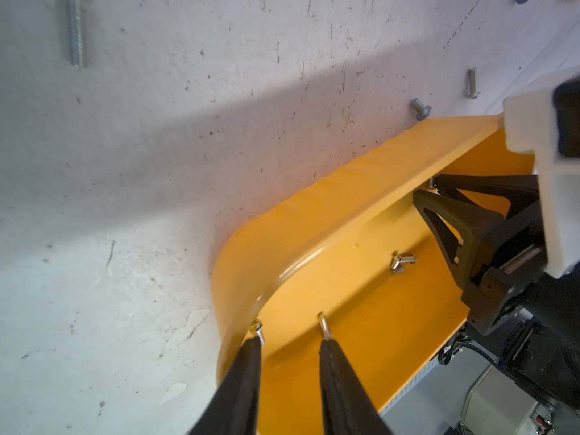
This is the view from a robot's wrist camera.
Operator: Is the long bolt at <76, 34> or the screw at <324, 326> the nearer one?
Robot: The long bolt.
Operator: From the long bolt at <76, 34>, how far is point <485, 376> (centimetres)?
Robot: 88.9 centimetres.
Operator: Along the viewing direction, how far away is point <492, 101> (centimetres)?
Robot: 23.6 centimetres.
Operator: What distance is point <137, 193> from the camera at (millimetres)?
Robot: 114 millimetres.
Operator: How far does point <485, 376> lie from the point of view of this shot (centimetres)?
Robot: 61.2 centimetres.
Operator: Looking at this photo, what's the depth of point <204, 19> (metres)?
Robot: 0.104 metres.
